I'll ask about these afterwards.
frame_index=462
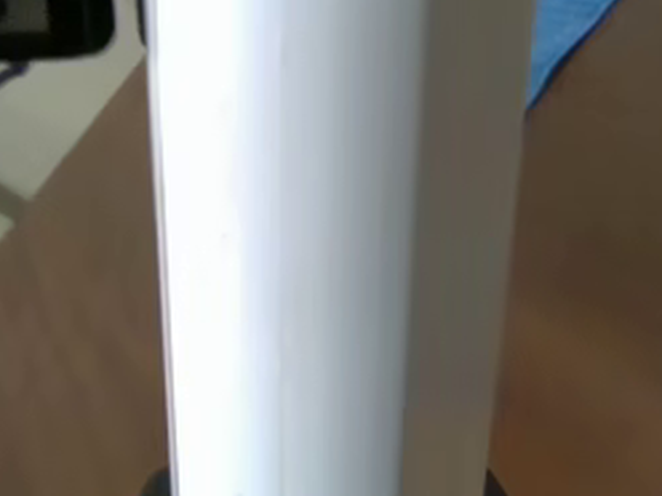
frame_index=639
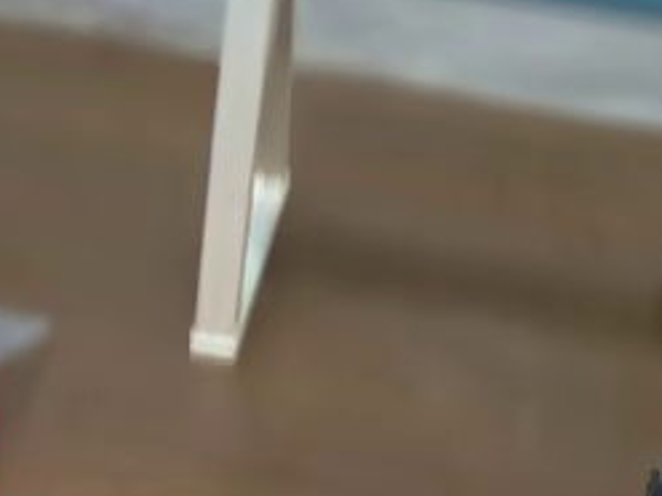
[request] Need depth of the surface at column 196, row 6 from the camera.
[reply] Approx. 28 inches.
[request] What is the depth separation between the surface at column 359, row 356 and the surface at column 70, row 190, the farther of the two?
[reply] Approx. 3 inches.
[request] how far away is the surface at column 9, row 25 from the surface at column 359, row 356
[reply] Approx. 18 inches.
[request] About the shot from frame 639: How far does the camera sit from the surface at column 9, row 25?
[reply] Approx. 29 inches.
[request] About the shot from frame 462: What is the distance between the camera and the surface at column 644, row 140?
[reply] Approx. 16 inches.
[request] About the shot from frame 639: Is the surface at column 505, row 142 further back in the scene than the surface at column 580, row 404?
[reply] Yes.
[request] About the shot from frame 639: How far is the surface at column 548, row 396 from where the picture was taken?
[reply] Approx. 19 inches.
